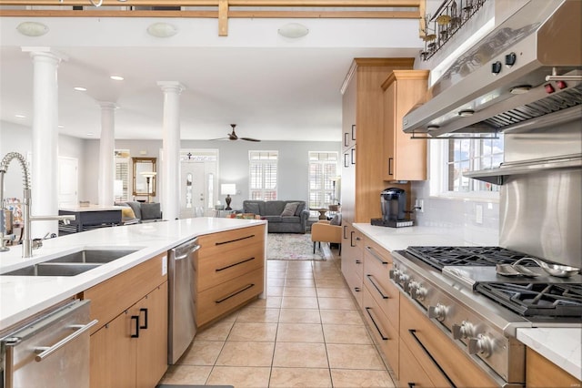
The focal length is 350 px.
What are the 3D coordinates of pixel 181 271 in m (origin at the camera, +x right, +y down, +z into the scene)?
(-0.71, 0.51, 2.29)

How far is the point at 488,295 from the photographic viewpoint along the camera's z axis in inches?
42.6

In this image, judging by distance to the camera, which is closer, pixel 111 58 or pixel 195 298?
pixel 195 298

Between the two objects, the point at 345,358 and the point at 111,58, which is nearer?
the point at 345,358

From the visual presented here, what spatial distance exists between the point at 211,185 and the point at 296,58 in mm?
7492

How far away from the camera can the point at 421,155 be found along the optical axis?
3.29 metres

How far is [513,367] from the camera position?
34.1 inches

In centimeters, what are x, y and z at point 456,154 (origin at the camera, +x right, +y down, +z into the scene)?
(140, -33, 298)

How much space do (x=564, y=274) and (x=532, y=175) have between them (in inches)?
24.4

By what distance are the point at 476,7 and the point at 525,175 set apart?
4.60ft

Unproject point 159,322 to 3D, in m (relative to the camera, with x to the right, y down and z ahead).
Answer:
(-0.75, 0.74, 2.02)

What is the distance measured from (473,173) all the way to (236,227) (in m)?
2.07

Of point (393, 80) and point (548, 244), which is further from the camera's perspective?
point (393, 80)

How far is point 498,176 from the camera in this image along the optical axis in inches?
76.0

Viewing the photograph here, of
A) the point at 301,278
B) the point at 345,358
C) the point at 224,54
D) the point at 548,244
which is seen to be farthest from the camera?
the point at 301,278

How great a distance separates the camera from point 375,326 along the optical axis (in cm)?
252

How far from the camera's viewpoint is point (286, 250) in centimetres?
701

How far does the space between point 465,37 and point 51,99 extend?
4170 mm

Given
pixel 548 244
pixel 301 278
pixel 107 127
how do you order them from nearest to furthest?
pixel 548 244
pixel 301 278
pixel 107 127

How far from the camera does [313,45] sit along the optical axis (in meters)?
3.61

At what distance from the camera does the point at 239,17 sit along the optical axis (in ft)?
11.8

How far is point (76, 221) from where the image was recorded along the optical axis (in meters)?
4.94

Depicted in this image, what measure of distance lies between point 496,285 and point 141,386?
1.66 metres
